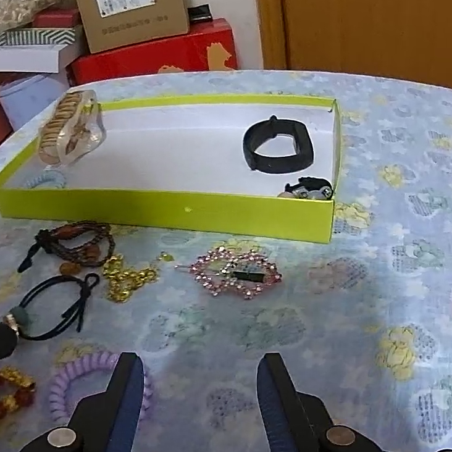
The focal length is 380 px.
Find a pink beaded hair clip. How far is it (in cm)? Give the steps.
Location: (218, 271)
Opposite edges: (181, 267), (281, 277)
Size in the image = sqrt((281 - 181)^2 + (277 - 267)^2) = 100 px
True size ≈ 6.0 cm
Depth = focal length * true size / size in the image = 380 * 6.0 / 100 = 22.8 cm
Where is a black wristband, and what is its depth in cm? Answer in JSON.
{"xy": [273, 126], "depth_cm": 30.6}
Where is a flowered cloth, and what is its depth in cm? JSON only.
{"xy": [435, 327], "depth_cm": 17.1}
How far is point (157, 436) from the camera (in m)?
0.161
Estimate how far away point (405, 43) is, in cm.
84.3
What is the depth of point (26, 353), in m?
0.203
